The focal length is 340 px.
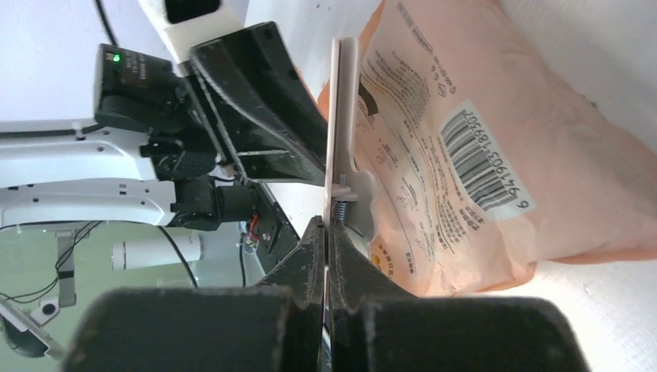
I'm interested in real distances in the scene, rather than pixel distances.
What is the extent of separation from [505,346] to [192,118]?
1.074ft

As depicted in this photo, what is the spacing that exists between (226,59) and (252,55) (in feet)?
0.074

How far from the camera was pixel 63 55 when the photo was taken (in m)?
0.589

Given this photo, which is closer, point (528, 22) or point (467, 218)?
point (467, 218)

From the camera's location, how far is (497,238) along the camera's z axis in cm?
19.5

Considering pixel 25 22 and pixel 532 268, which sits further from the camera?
pixel 25 22

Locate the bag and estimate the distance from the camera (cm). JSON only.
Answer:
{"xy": [480, 155], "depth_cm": 19.2}

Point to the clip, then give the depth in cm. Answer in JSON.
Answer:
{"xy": [343, 101], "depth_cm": 14.1}

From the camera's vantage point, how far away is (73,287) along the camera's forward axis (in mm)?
803

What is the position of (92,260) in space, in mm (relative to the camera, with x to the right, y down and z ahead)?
(-596, 187, 825)

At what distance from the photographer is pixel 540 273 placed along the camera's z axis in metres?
0.218

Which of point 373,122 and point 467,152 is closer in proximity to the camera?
point 467,152

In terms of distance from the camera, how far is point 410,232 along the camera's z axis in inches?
12.20

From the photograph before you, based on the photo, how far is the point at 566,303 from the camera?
0.675ft

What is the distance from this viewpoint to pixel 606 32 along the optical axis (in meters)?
0.189

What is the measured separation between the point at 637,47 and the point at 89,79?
78.1 centimetres

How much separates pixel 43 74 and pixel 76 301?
55.8 cm

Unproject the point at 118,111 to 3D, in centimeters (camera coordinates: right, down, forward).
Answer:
(-17.4, -6.0, 27.0)

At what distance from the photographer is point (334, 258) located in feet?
0.321
